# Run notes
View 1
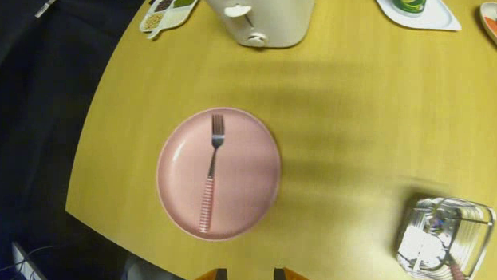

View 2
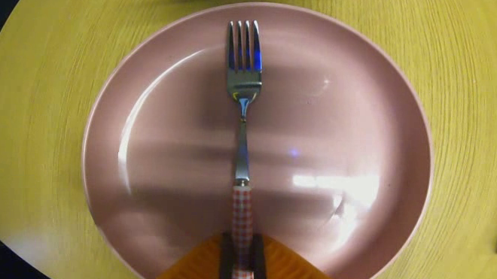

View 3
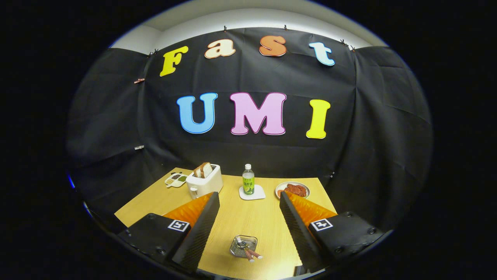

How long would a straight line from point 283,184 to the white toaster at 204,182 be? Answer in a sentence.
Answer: As the crow flies, point 283,184 to the white toaster at 204,182 is 47.5 cm.
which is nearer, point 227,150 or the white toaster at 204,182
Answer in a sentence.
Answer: Comparing point 227,150 and the white toaster at 204,182, the smaller distance from the camera belongs to the white toaster at 204,182.
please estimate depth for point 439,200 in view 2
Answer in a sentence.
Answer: Point 439,200 in view 2 has a depth from the camera of 14.0 cm.
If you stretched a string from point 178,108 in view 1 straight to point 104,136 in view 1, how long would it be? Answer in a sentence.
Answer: The estimated distance from point 104,136 in view 1 to point 178,108 in view 1 is 21.2 cm.
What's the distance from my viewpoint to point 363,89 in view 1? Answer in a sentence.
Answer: Measured from the camera, point 363,89 in view 1 is 35.0 cm away.
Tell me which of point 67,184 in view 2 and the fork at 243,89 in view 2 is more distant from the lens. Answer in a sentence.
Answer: Checking point 67,184 in view 2 against the fork at 243,89 in view 2, the farther from the camera turns out to be point 67,184 in view 2.
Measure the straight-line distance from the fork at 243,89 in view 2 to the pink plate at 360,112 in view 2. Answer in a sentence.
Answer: distance from the fork at 243,89 in view 2 to the pink plate at 360,112 in view 2 is roughly 7.4 cm
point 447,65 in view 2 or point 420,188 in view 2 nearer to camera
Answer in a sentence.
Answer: Comparing how far point 447,65 in view 2 and point 420,188 in view 2 are from the camera, the nearer is point 420,188 in view 2.
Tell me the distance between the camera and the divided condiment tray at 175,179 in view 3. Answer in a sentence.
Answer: The estimated depth of the divided condiment tray at 175,179 in view 3 from the camera is 77.9 cm.
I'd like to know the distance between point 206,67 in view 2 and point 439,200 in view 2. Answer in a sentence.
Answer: Point 206,67 in view 2 and point 439,200 in view 2 are 20.1 cm apart.
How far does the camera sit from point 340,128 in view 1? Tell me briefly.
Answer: The depth of point 340,128 in view 1 is 34.8 cm.
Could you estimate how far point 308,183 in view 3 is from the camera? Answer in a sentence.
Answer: The estimated depth of point 308,183 in view 3 from the camera is 76.0 cm.
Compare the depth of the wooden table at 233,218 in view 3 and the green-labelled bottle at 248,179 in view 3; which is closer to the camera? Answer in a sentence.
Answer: Of the two, the wooden table at 233,218 in view 3 and the green-labelled bottle at 248,179 in view 3, the one nearest the camera is the wooden table.
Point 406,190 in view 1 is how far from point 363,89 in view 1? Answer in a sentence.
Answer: Point 406,190 in view 1 lies at a distance from point 363,89 in view 1 of about 17.4 cm.
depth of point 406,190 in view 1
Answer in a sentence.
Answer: The camera sees point 406,190 in view 1 at a depth of 29.0 cm.
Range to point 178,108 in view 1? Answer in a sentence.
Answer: The camera is separated from point 178,108 in view 1 by 46.7 cm.
